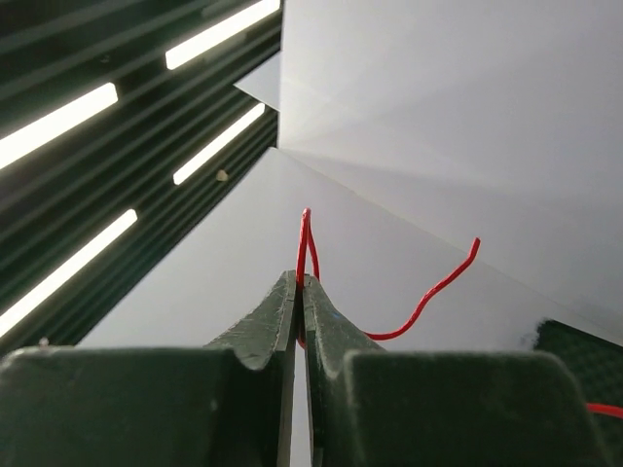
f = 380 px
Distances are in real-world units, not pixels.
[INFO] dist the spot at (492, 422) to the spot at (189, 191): 3162 mm
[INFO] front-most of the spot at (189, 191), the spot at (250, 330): The spot at (250, 330)
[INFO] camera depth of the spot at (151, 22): 1892 mm
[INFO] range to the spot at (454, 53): 574 mm
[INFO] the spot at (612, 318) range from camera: 833 mm
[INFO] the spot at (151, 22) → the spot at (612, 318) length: 2188 mm
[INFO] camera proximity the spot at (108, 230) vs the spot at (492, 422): The spot at (492, 422)
